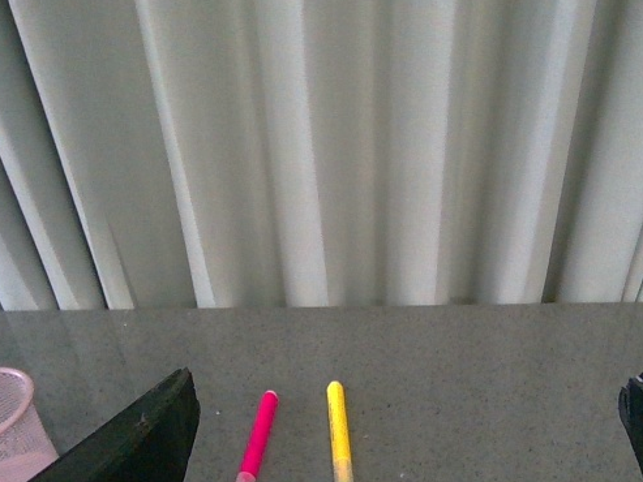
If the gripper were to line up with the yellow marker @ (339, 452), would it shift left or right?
left
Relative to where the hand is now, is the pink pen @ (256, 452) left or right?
left
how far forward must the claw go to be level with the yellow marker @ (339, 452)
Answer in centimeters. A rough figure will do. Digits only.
23
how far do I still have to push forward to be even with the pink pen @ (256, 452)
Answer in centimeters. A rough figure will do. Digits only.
23
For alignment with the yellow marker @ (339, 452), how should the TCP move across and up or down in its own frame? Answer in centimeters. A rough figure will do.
left by 3 and down by 29
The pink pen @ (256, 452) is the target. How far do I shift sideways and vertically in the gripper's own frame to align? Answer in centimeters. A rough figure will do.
left by 10 and down by 29
